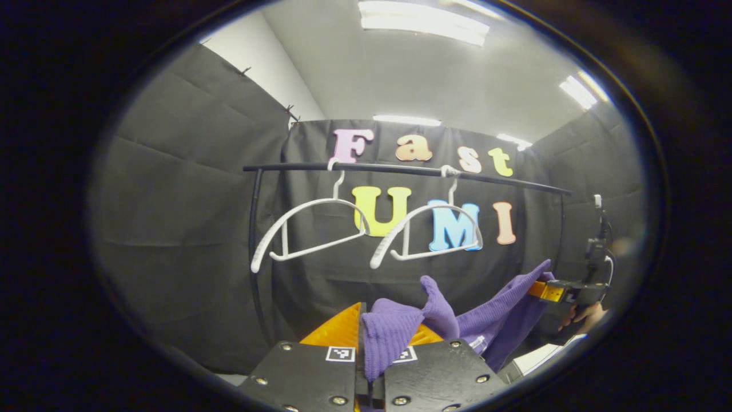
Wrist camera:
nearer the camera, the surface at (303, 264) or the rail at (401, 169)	the rail at (401, 169)
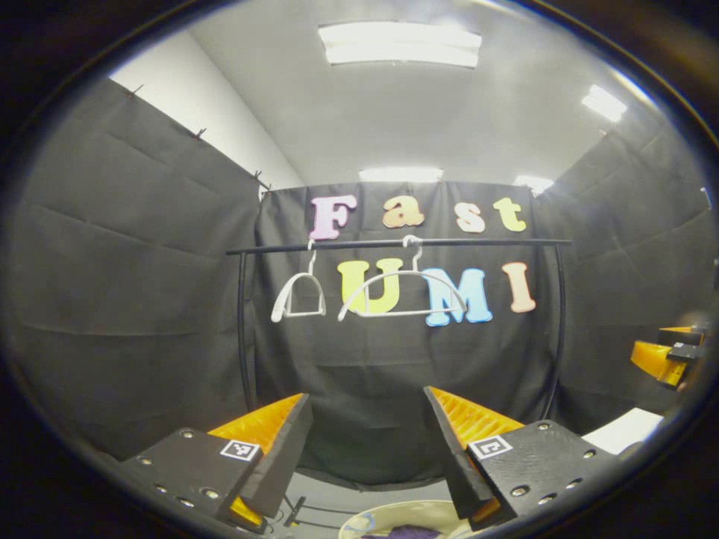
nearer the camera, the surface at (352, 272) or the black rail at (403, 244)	the black rail at (403, 244)
